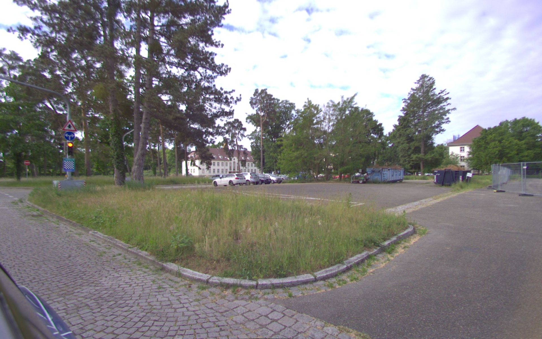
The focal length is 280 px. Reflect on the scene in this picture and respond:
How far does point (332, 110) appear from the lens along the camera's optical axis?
34679 millimetres

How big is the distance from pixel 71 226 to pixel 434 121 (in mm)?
86639

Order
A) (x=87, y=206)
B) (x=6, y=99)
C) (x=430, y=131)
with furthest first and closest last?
(x=430, y=131), (x=6, y=99), (x=87, y=206)

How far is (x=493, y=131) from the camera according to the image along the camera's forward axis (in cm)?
6402

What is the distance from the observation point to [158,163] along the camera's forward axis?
2998 inches

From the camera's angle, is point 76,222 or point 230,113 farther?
point 230,113

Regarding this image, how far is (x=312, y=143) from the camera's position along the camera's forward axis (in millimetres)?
36080

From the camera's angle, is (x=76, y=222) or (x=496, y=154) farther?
(x=496, y=154)

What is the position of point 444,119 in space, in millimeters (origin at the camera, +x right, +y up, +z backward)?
(50224, 13497, -79586)

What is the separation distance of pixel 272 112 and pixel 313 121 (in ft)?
122

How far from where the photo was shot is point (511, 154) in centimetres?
6020

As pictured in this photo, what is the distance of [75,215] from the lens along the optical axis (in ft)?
30.0

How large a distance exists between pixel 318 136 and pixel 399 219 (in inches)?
1081

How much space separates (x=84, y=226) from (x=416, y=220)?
30.9ft

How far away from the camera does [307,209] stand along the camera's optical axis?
7.37 m

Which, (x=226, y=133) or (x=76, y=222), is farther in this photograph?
(x=226, y=133)

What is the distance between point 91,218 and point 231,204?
423 centimetres

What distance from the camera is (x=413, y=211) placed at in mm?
11040

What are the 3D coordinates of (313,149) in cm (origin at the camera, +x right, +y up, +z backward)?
(615, 237, -3686)

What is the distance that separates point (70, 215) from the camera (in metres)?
9.75

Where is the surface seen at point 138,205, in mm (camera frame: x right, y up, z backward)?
(-3453, -973, -7582)

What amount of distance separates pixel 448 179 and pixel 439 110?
206ft

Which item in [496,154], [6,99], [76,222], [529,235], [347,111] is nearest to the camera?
[529,235]
